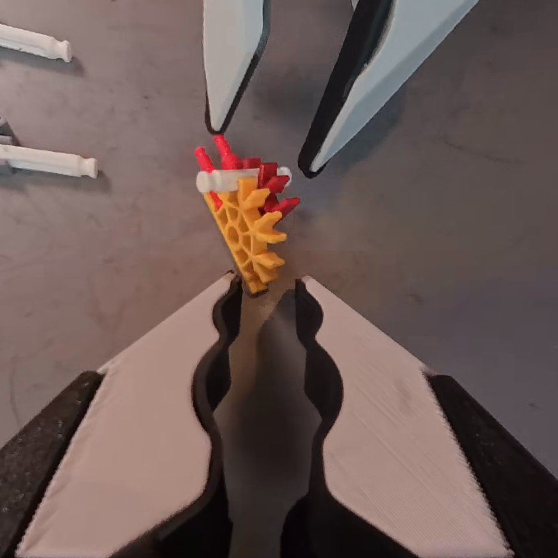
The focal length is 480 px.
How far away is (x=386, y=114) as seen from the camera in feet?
0.623

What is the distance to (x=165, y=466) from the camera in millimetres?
73

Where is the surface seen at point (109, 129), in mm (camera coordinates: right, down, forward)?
(-57, -48, 165)

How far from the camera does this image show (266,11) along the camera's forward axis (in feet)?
0.406

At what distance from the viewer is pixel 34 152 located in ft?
0.496

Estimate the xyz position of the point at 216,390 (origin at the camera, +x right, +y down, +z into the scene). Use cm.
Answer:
(-1.4, 2.6, 10.3)

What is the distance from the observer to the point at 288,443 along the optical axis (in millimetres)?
144

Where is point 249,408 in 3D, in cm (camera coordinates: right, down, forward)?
(-1.0, 4.2, 14.5)

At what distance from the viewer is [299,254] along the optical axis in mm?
165

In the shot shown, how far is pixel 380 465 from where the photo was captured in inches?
2.91

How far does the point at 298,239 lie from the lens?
0.167 metres

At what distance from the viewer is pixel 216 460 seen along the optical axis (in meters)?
0.074
